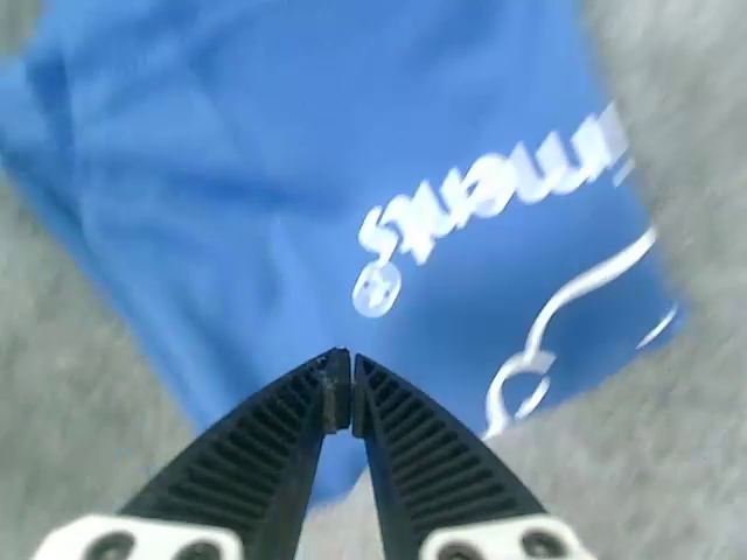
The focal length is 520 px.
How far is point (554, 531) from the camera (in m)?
0.074
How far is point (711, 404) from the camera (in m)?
0.188
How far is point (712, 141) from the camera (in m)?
0.155
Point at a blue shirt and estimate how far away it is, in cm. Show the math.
Pixel: (292, 175)
Edge pixels: (41, 220), (648, 220)
Size in the image = 648 - 41 = 607 px
Actual size: about 18.6 cm
Depth = focal length * actual size / size in the image = 520 * 18.6 / 607 = 15.9 cm
